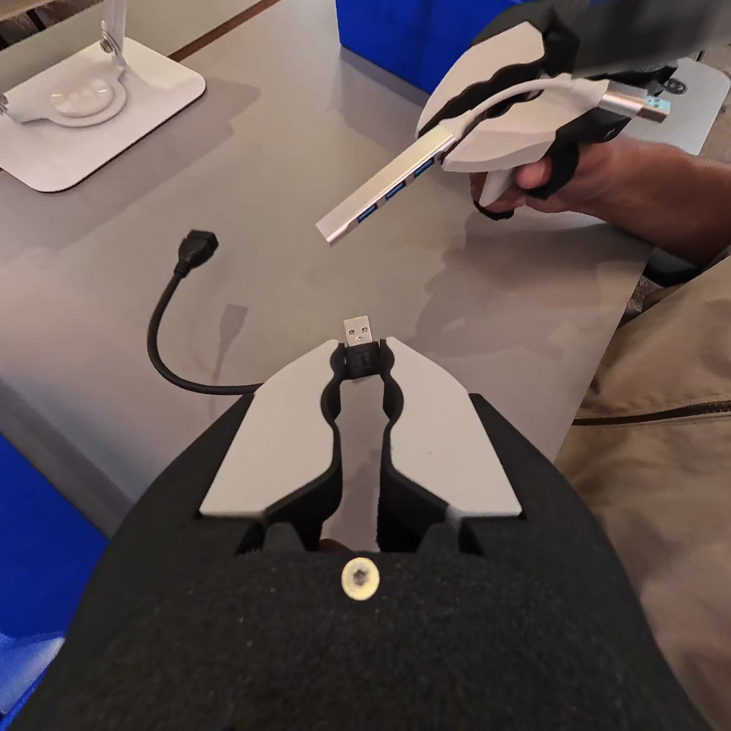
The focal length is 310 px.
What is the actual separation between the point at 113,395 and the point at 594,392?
0.404m

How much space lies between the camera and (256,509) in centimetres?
6.3

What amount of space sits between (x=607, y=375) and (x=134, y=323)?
0.411 m

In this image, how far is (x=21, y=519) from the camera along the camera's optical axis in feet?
0.533

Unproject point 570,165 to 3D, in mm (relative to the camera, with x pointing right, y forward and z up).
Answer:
(122, 182, 119)

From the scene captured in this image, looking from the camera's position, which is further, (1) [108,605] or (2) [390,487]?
(2) [390,487]

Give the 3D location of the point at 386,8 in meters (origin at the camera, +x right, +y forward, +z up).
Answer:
(0.023, 0.334, 0.388)

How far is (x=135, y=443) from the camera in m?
0.227

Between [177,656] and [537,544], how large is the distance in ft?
0.196

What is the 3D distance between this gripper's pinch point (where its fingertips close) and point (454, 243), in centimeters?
21.2

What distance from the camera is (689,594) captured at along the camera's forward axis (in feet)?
0.539

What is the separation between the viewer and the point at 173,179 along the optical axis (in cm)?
31.5

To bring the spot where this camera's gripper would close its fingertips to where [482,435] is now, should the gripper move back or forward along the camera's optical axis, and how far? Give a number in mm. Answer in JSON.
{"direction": "back", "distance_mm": 63}

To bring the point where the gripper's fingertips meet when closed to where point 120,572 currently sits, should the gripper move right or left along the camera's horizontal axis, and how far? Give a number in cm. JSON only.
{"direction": "left", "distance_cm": 4.1}

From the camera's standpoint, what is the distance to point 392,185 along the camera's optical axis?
15.9 cm

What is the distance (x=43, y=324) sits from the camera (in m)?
0.256

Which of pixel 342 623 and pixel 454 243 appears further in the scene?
pixel 454 243

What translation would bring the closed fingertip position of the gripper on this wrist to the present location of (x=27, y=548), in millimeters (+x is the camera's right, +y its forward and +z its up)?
(-161, 4, -98)

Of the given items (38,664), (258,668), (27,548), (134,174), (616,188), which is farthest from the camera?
(134,174)

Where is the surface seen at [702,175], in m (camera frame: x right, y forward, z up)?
(0.280, 0.255, 0.158)

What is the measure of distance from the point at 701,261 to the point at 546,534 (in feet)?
1.391

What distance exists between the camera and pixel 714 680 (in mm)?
143

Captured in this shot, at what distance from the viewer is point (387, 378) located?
0.102 m

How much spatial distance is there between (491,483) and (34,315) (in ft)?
1.205

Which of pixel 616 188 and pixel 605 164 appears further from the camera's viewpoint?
pixel 616 188

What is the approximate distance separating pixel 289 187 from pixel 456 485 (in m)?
0.342

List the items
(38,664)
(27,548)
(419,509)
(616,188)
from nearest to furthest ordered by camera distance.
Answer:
(419,509) < (27,548) < (38,664) < (616,188)
